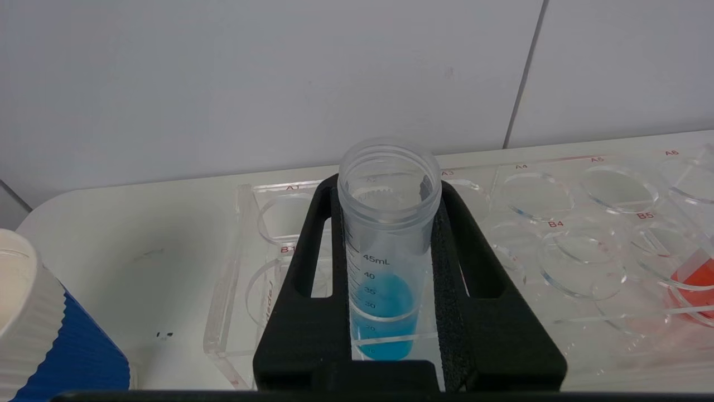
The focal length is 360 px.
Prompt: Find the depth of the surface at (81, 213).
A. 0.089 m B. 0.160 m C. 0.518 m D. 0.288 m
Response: D. 0.288 m

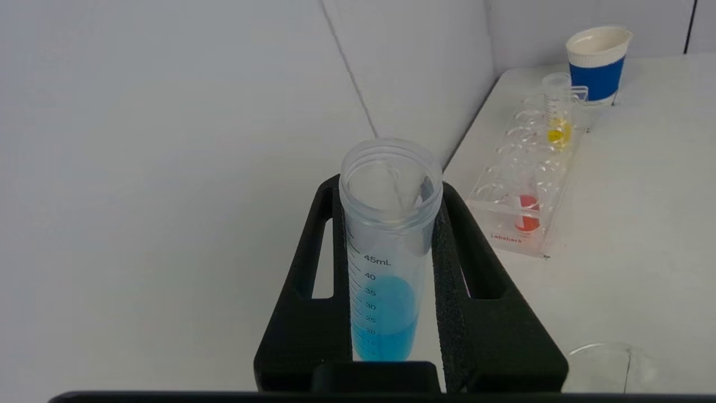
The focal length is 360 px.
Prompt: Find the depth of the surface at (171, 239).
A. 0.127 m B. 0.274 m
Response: B. 0.274 m

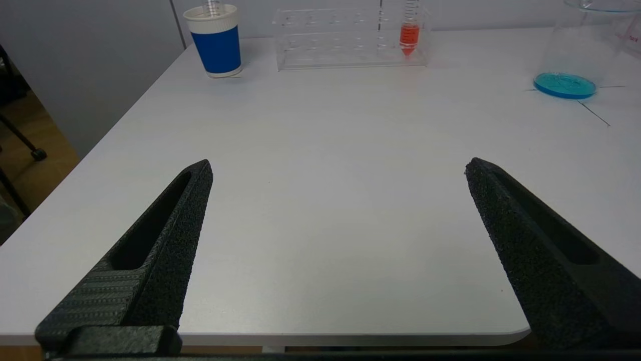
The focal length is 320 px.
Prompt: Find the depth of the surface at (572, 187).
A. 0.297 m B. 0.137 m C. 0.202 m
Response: A. 0.297 m

